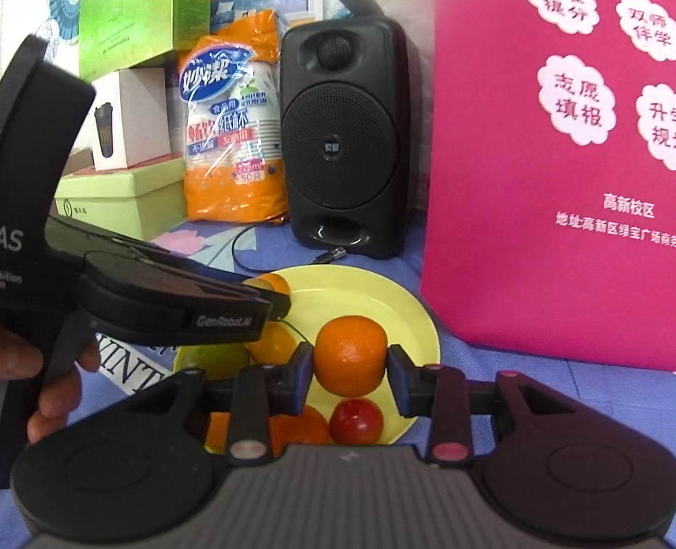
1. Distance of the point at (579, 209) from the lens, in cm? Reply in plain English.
The point at (579, 209) lies at roughly 19.0 centimetres from the camera.
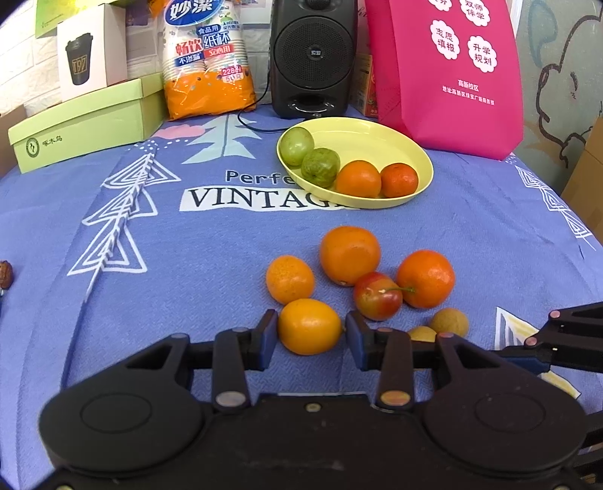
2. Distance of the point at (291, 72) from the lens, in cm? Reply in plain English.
The point at (291, 72) lies at roughly 35.3 centimetres from the camera.
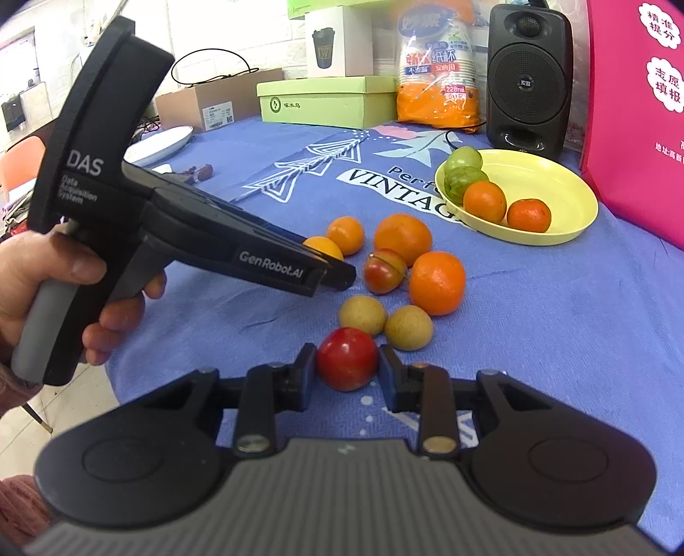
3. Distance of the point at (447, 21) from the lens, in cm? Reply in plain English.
The point at (447, 21) lies at roughly 38.2 centimetres from the camera.
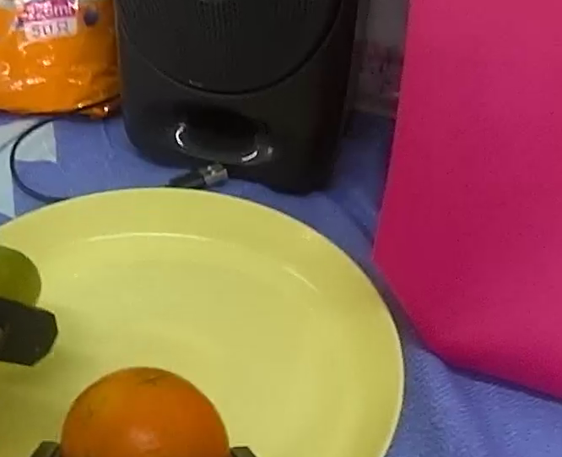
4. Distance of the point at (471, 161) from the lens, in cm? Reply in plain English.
The point at (471, 161) lies at roughly 21.2 centimetres from the camera.
